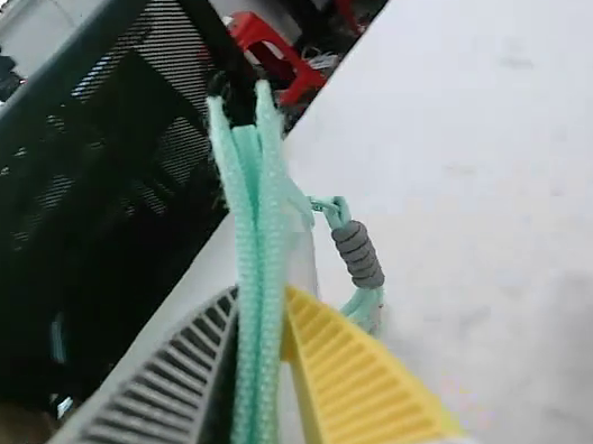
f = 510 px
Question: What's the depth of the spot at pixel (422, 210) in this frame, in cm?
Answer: 33

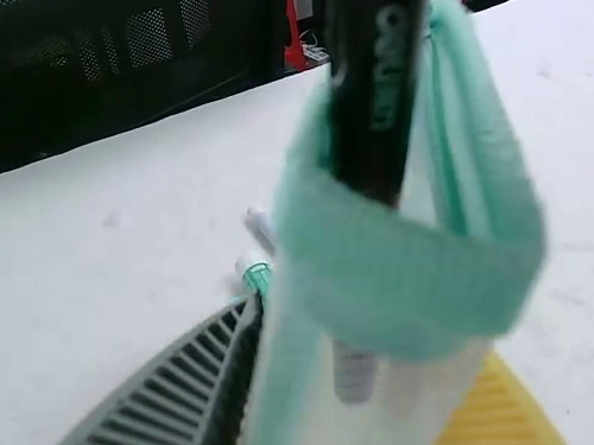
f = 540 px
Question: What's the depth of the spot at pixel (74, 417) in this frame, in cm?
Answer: 28

